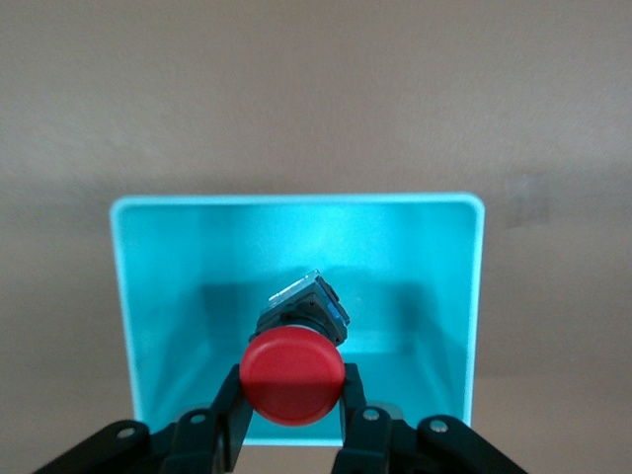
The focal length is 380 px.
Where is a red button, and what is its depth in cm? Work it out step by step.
Location: (290, 369)
Edges: (245, 352), (337, 398)
Size in pixels = sqrt((337 - 245)^2 + (398 - 352)^2) = 103 px
True size ≈ 3.7 cm
Depth = focal length * true size / size in pixels = 380 * 3.7 / 103 = 13.7 cm
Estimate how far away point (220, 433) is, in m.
0.117
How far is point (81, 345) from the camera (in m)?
0.234
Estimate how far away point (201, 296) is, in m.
0.223
